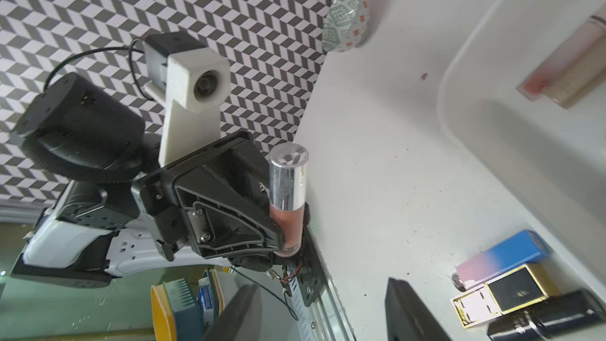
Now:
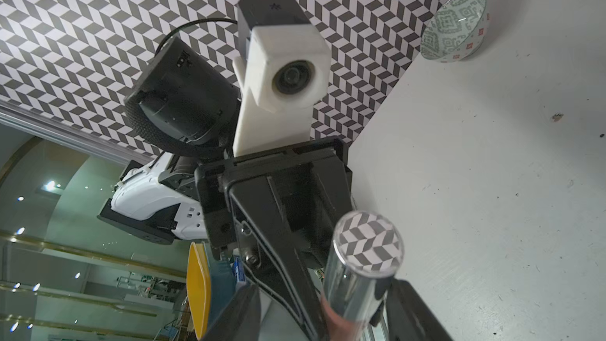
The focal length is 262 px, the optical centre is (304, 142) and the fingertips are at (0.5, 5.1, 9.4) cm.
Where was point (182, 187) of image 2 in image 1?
[81, 218]
